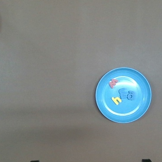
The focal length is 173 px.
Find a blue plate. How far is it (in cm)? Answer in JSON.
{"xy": [131, 110], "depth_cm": 63.1}
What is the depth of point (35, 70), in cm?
62.3
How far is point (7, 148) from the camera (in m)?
0.645
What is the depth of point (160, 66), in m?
0.626
